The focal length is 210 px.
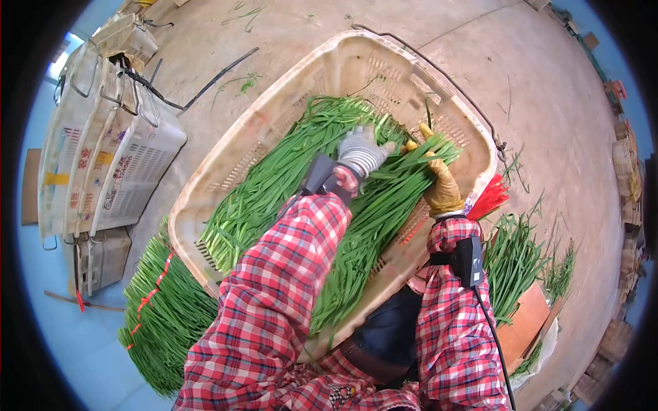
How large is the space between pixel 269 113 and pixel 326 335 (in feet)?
1.610

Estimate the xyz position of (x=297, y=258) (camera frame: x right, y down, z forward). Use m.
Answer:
(-0.051, 0.062, 0.248)

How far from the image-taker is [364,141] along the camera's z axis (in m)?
0.385

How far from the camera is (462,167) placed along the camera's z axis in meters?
0.486

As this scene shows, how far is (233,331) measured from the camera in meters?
0.160

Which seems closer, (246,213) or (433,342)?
(433,342)

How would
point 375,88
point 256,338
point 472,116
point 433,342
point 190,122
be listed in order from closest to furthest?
1. point 256,338
2. point 433,342
3. point 472,116
4. point 375,88
5. point 190,122

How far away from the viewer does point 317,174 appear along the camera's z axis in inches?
12.11

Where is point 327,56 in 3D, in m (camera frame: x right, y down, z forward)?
(-0.026, -0.331, 0.376)

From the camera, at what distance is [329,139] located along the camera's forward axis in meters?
0.462

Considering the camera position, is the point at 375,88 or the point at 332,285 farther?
the point at 375,88

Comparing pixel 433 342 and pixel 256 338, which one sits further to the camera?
pixel 433 342

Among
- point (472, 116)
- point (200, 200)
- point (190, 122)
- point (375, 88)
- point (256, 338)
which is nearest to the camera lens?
point (256, 338)

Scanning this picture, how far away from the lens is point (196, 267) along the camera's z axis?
36.4 centimetres

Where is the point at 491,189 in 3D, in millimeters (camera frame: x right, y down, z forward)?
(401, -47, 448)

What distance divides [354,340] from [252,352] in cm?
25.5

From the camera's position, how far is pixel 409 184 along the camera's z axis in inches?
13.72

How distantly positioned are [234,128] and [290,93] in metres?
0.142

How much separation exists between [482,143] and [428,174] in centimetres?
19.2

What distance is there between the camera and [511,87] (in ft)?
2.281

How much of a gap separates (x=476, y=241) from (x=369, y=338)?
0.240 meters

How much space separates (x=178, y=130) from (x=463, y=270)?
3.197ft

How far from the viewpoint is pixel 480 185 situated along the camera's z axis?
0.357 metres
